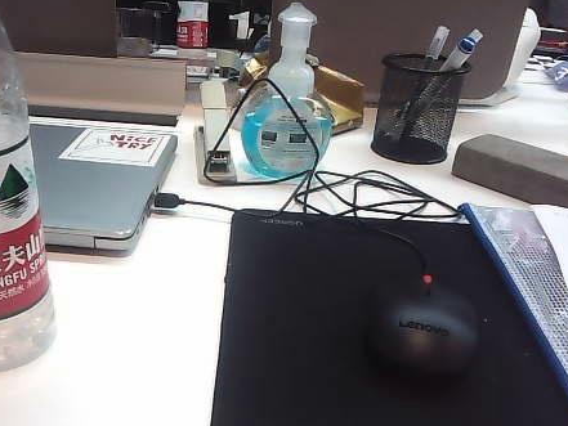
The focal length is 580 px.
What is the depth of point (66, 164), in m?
0.539
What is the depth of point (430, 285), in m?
0.373
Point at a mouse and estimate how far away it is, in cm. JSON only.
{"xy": [424, 327], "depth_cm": 33.0}
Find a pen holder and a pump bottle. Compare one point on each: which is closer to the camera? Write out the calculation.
Pen holder: at (417, 106), depth ≈ 61.8 cm
Pump bottle: at (282, 124), depth ≈ 55.6 cm
Comparison: 55.6 < 61.8
Closer to the camera: pump bottle
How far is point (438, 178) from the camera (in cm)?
61.0
